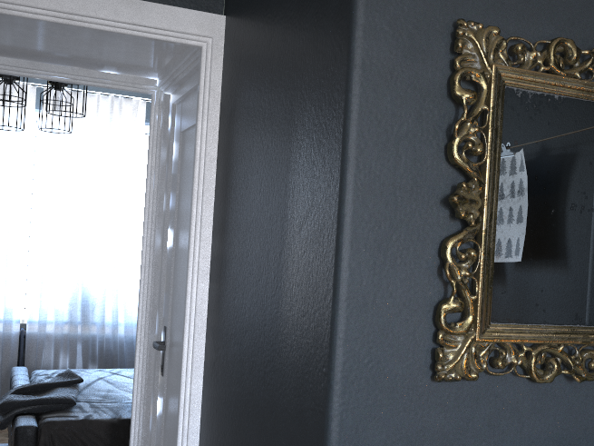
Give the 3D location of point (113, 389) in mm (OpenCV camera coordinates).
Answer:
(-1114, 1014, 4960)

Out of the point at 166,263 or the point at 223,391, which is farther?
the point at 166,263

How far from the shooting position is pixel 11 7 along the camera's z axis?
2.50 meters

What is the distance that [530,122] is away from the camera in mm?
1766

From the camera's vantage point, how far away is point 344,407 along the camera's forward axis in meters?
1.63

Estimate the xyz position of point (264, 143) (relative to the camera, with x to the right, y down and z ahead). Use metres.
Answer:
(-0.09, -0.21, 2.18)

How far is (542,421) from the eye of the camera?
1.79 meters

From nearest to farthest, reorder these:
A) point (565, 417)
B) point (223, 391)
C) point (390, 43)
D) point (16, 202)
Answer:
point (390, 43) → point (565, 417) → point (223, 391) → point (16, 202)

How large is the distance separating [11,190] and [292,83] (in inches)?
209

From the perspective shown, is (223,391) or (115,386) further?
(115,386)

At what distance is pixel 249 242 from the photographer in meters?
2.25

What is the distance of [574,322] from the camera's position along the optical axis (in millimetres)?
1799

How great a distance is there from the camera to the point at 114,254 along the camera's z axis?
701cm

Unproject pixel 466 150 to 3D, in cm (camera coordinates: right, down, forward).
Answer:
(37, -16, 173)

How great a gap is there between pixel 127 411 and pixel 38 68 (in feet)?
6.67

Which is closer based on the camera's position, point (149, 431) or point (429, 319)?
point (429, 319)

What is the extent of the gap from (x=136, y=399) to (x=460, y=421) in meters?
2.13

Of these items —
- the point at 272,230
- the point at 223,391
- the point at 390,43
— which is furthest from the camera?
the point at 223,391

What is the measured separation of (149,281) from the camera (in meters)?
3.54

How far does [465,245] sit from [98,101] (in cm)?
577

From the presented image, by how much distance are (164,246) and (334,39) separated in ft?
6.35

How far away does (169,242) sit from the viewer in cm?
348

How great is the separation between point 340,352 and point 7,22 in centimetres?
185
